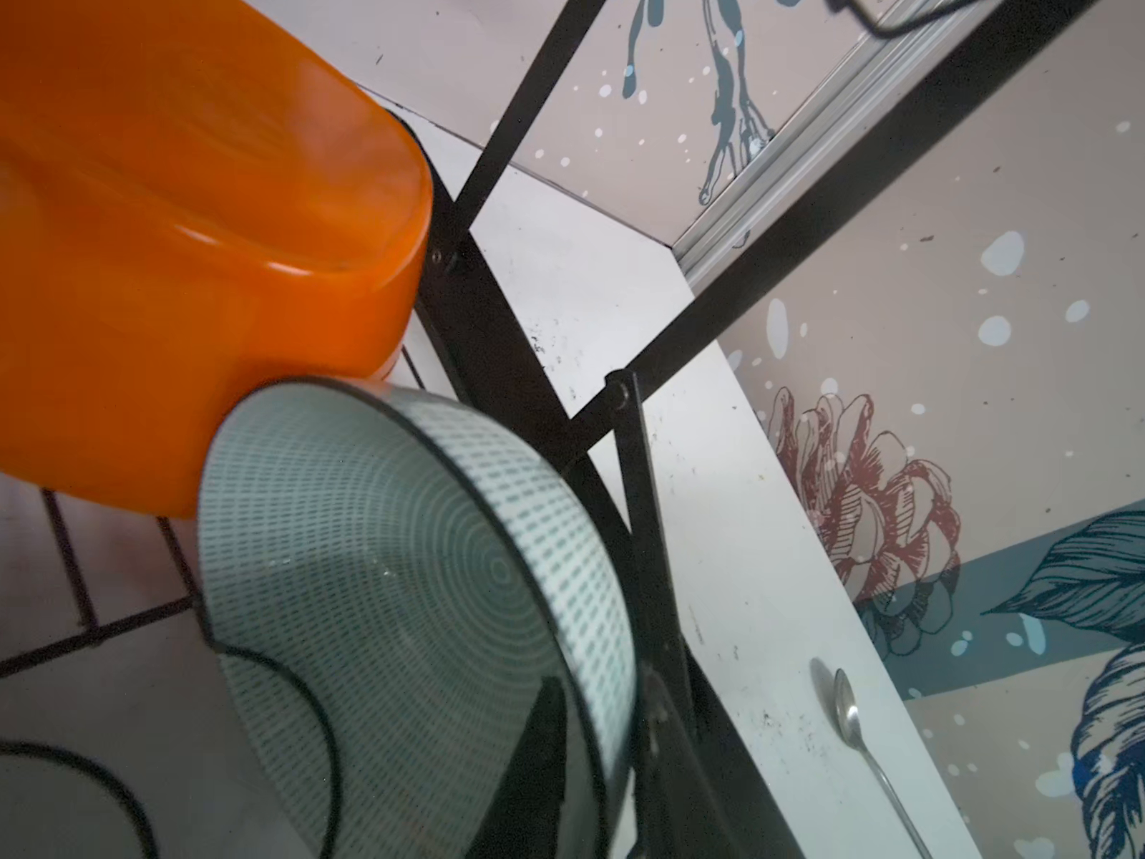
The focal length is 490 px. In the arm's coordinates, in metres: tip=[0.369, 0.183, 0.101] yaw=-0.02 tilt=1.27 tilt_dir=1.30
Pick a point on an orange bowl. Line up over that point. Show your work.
Orange bowl: at (139, 260)
Spot straight below the gripper: (487, 736)
Gap right in the image ≈ -0.096 m
Gap up in the image ≈ 0.049 m
Image right, in the arm's axes = (cos(yaw), sin(yaw)) = (cos(-0.02), sin(-0.02)) = (1.000, -0.020)
Image up, in the arm's axes = (-sin(yaw), cos(yaw)) = (0.020, 1.000)
Move = gap right · image right + gap up · image up = -0.096 · (1.000, -0.020) + 0.049 · (0.020, 1.000) = (-0.095, 0.051) m
New position = tip + move = (0.369, 0.183) + (-0.095, 0.051) = (0.274, 0.234) m
Distance to move = √((-0.095)² + 0.051²) = 0.108 m
Lined up already (within 0.02 m)? 0.108 ≥ 0.02, so no
